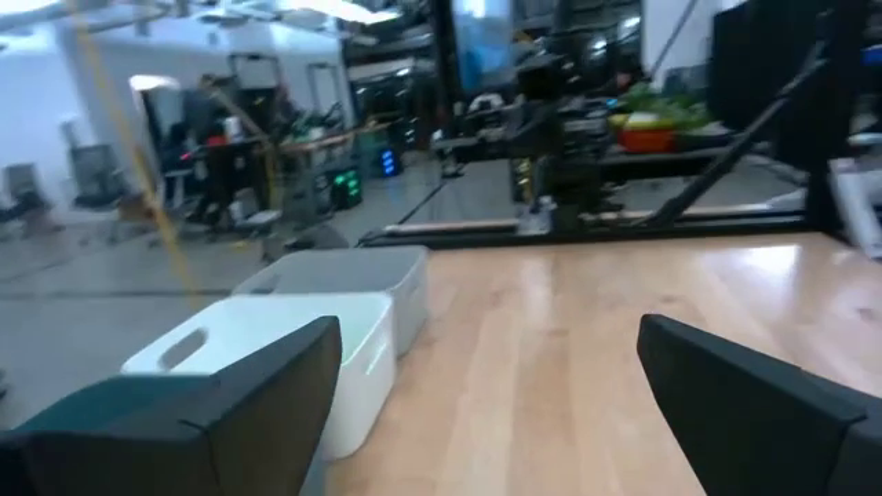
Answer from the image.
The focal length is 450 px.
Looking down the gripper's axis, how far ahead of the tips is the white bin located at x=243, y=323 (cm)?
Answer: The along-axis distance from the fingertips to the white bin located at x=243, y=323 works out to 30.7 centimetres.
to reach the white bin located at x=243, y=323 do the jaws go right?
Answer: no
